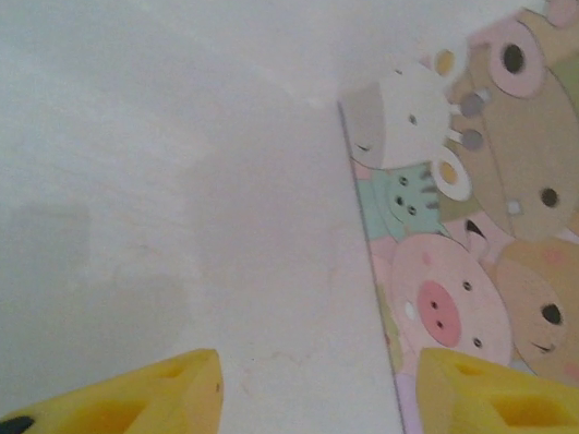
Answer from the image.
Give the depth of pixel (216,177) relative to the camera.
about 16.6 cm

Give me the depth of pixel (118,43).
about 15.1 cm

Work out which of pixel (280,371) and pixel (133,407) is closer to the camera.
pixel (133,407)

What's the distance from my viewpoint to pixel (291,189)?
about 18.1 cm

